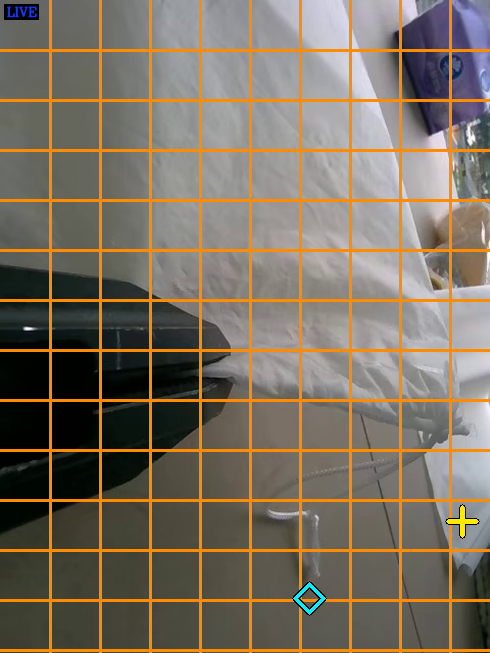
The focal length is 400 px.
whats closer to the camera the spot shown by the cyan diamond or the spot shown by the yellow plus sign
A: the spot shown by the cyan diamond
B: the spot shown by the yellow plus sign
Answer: A: the spot shown by the cyan diamond
